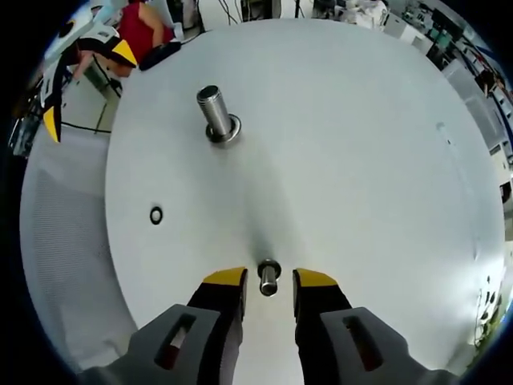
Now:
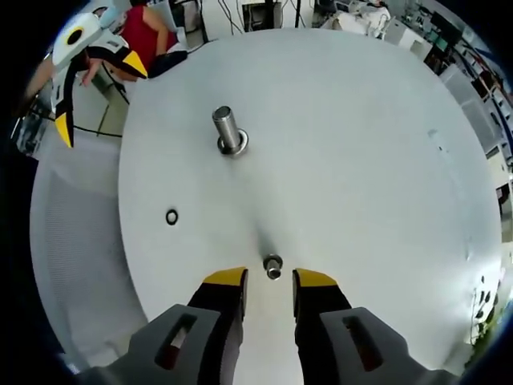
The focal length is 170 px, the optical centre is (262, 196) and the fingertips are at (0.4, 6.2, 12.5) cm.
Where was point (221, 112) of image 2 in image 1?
[207, 92]
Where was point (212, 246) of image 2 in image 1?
[201, 248]
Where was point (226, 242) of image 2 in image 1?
[216, 243]
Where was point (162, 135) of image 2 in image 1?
[150, 127]
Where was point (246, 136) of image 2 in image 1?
[238, 123]
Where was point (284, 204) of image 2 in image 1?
[282, 199]
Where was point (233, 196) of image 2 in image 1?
[224, 191]
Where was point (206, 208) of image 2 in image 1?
[194, 204]
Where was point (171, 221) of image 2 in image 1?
[155, 220]
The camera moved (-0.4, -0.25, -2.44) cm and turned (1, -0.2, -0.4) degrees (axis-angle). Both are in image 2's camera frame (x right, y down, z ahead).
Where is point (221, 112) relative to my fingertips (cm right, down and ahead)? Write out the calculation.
Same point in image 1: (207, 92)
Lens distortion: too large to triangulate
Estimated depth ~ 13.7 cm
Right of the camera ~ -3.7 cm
Down from the camera ~ -7.5 cm
From the fingertips = (right, down, depth) - fingertips = (-3.7, -7.5, 13.7) - (0.4, 6.2, 12.5) = (-4.1, -13.7, 1.2) cm
Between the fingers? no
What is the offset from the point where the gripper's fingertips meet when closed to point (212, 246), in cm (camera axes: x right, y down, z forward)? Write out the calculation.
Same point in image 1: (201, 248)
Lens distortion: too large to triangulate
Estimated depth ~ 17.2 cm
Right of the camera ~ -5.4 cm
Down from the camera ~ 5.4 cm
From the fingertips = (right, down, depth) - fingertips = (-5.4, 5.4, 17.2) - (0.4, 6.2, 12.5) = (-5.8, -0.8, 4.7) cm
Between the fingers? no
